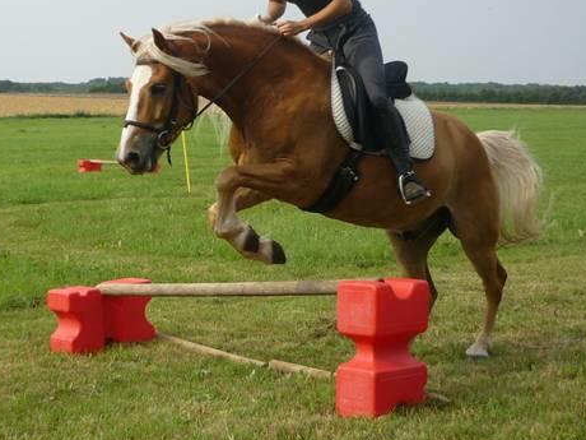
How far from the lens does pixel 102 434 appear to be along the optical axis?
5.50m

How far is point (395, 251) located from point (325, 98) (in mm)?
2337

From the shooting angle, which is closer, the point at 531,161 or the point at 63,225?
the point at 531,161

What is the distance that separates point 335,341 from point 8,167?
21689 millimetres

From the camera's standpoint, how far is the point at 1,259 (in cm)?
1223

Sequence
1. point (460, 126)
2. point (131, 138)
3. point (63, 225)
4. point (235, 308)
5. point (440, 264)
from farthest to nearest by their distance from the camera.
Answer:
1. point (63, 225)
2. point (440, 264)
3. point (235, 308)
4. point (460, 126)
5. point (131, 138)

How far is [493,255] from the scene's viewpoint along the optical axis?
26.9ft

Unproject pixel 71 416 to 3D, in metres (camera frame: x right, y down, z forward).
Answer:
(-1.43, 1.27, 5.95)

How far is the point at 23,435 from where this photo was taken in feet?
18.1

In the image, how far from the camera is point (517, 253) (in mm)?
14346

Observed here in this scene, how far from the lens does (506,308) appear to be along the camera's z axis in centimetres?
990

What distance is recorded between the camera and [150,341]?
8.15m

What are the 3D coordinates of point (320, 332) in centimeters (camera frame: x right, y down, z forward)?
(26, 105, 878)

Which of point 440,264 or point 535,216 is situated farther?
point 440,264

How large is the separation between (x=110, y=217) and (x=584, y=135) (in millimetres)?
36178

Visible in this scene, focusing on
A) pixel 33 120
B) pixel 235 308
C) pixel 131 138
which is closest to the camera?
pixel 131 138

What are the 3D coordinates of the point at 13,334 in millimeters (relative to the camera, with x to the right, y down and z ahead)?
(-2610, 1068, 8567)

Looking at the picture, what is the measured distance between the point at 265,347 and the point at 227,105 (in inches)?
98.7

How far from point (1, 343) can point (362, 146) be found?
3782mm

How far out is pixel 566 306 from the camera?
985 cm

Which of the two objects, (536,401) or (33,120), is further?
(33,120)

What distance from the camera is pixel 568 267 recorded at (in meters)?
12.7

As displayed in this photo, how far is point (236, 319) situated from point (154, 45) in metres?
4.00
